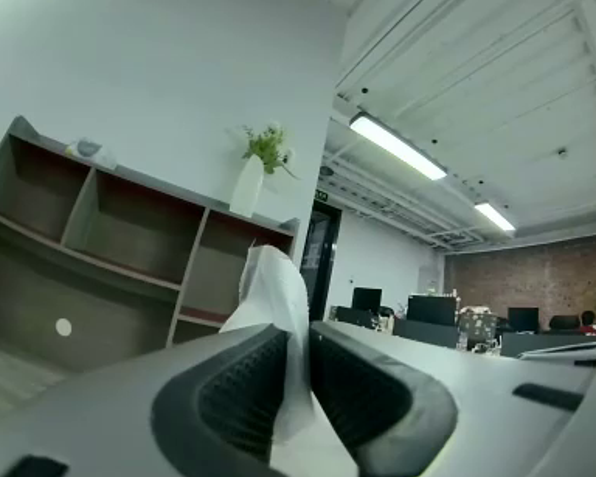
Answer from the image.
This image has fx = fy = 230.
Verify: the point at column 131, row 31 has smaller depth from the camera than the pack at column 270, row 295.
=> no
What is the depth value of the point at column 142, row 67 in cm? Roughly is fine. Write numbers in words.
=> sixty centimetres
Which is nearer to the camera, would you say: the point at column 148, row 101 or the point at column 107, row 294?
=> the point at column 107, row 294
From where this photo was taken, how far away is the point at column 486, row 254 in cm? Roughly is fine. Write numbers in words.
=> four hundred fourteen centimetres
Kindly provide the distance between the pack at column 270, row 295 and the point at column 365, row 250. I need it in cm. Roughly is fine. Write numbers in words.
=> three hundred ninety-nine centimetres
